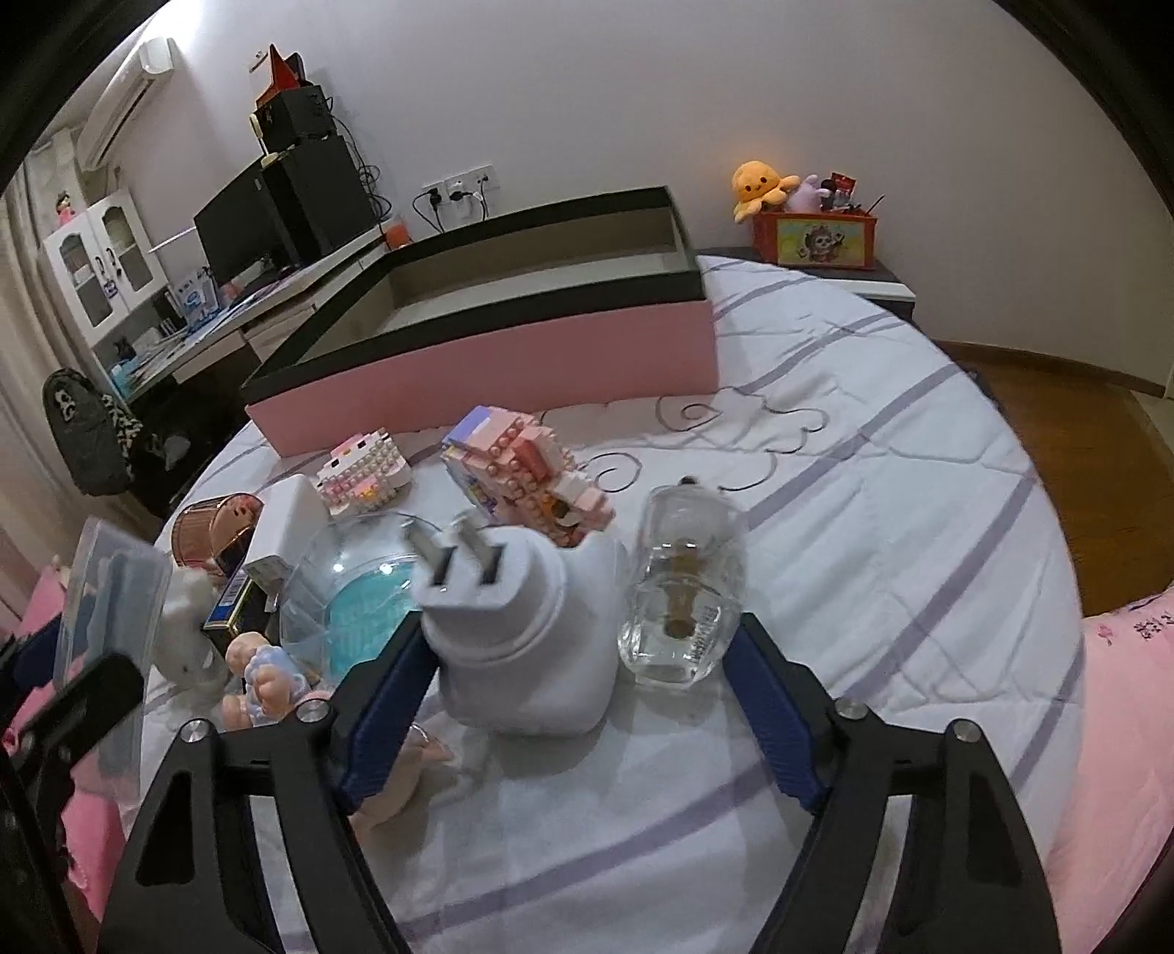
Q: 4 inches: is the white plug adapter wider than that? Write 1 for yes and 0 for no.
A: 0
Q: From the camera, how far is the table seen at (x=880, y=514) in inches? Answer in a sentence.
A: From where the picture was taken, the table is about 4.9 inches away.
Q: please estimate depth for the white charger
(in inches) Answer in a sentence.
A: By my estimate, the white charger is 5.7 inches from the camera.
